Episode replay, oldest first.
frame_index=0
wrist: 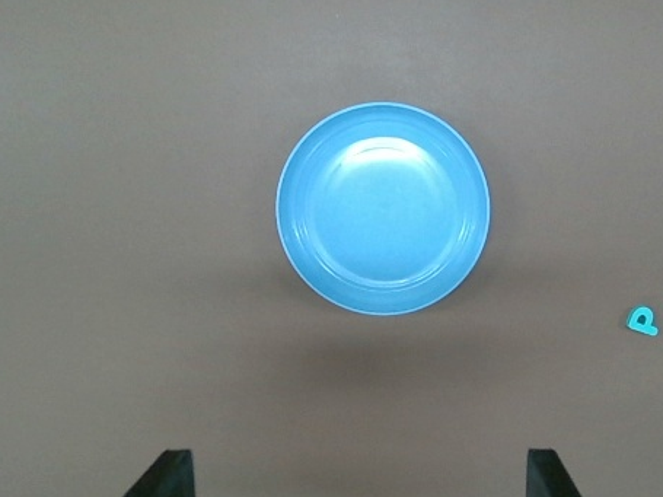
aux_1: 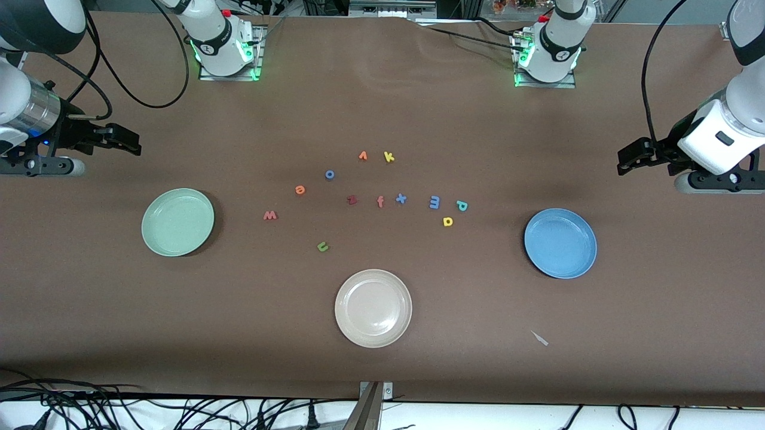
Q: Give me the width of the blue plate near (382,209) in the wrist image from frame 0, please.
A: 0.199 m
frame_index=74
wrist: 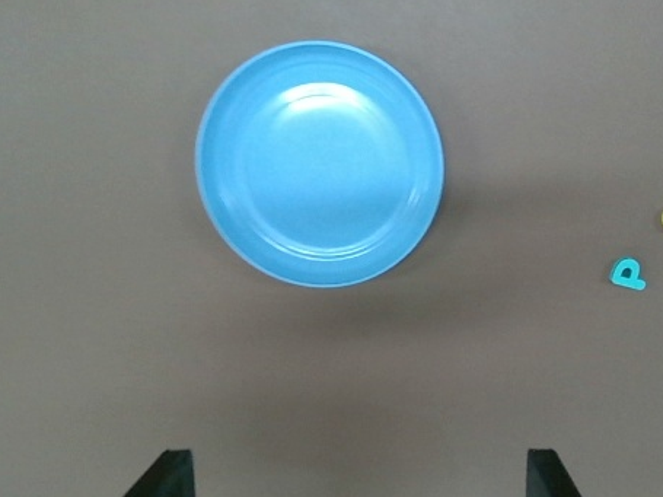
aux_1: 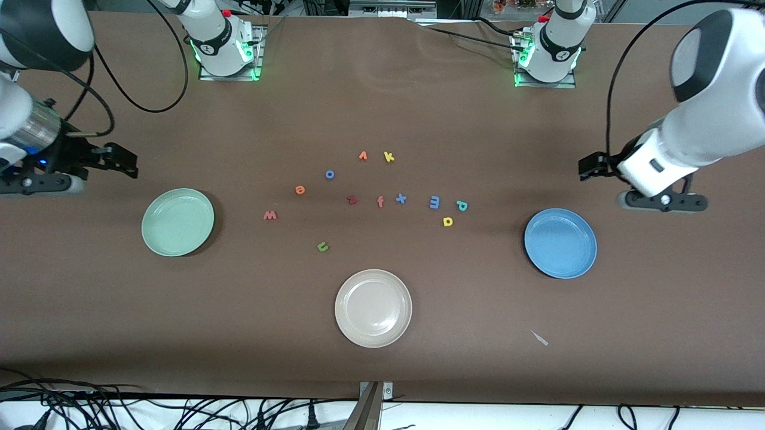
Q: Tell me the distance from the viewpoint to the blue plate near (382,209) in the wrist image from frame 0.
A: 0.544 m
